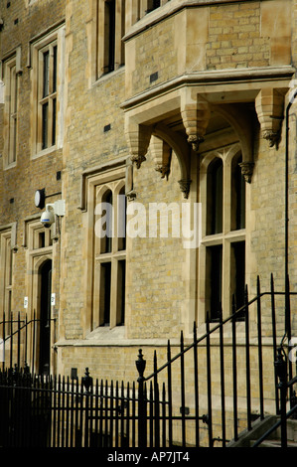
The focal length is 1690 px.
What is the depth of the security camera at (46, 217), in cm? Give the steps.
Opposite edges: (47, 207), (47, 228)
Physical size ≈ 35.9 cm
Size in pixels = 228 - 207 = 21 px
Depth = focal length * physical size / size in pixels = 1690 * 35.9 / 21 = 2889.1 cm
